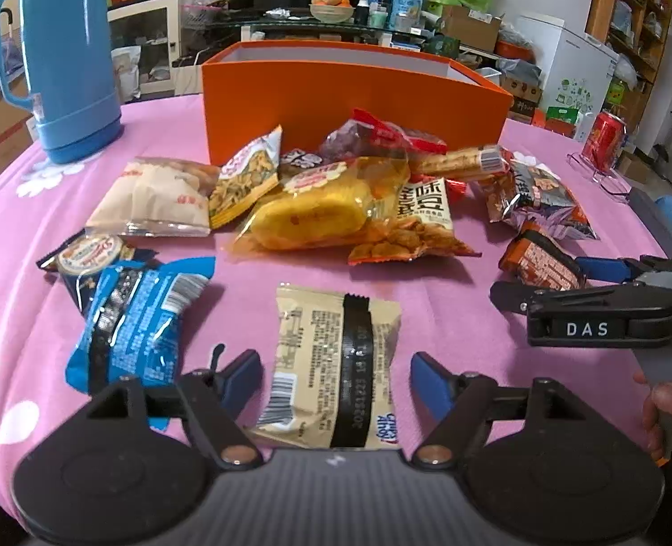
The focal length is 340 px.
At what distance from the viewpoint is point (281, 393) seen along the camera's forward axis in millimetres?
128

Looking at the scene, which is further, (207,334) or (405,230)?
(405,230)

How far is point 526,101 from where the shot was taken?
1.42m

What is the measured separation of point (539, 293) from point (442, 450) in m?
0.13

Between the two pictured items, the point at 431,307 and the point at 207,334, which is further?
the point at 431,307

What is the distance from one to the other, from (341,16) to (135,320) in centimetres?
163.5

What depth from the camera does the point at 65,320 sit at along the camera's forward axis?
0.523 ft

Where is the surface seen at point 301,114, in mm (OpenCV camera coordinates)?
(-30, -136, 263)

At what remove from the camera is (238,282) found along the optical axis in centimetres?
19.8

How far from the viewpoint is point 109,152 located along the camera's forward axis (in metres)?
0.32

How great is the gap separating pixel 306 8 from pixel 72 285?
69.15 inches

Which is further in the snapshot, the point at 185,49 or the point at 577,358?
the point at 185,49

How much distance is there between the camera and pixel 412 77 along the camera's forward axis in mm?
242

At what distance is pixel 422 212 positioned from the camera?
0.684ft

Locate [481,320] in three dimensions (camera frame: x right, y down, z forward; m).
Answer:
(0.092, 0.029, 0.195)

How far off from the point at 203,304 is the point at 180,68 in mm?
1600

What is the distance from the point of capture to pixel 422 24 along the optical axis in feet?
4.64
